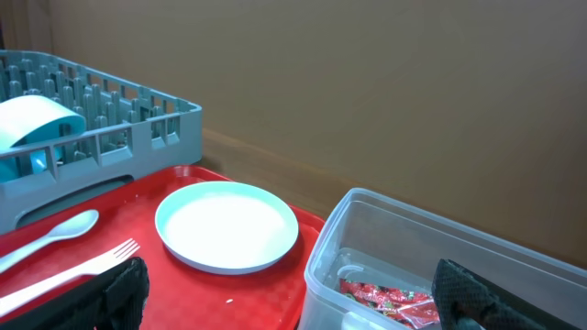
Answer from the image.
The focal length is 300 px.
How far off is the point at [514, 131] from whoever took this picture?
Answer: About 47.9 cm
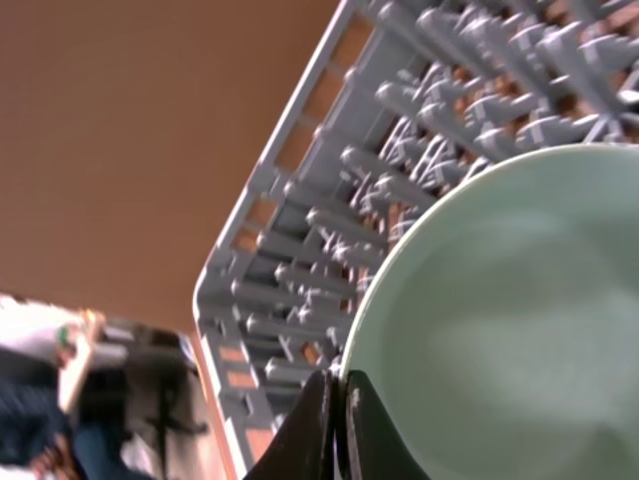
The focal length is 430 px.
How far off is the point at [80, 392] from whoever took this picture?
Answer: About 200.3 cm
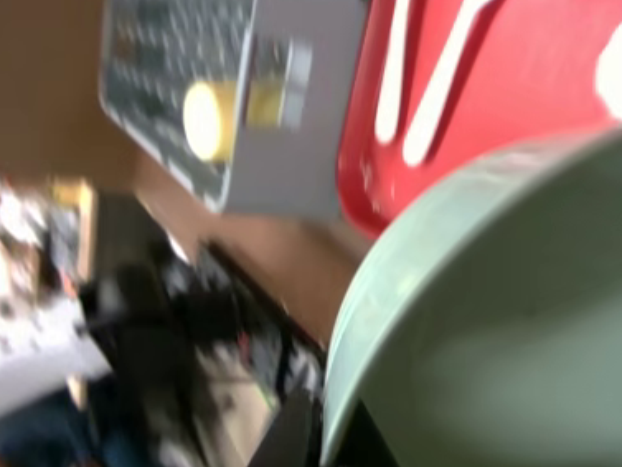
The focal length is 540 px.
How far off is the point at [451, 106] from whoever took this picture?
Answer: About 32.9 cm
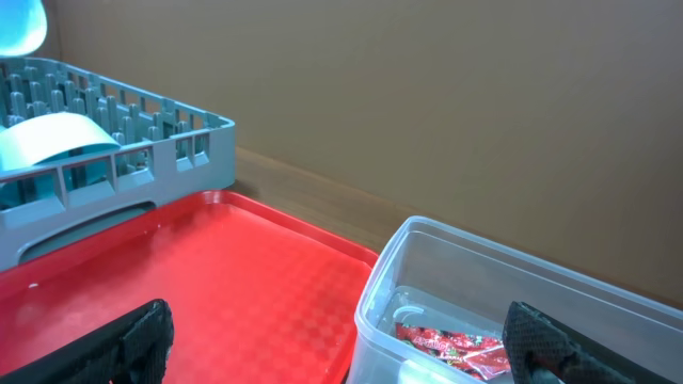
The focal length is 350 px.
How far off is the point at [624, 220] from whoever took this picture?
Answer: About 49.2 cm
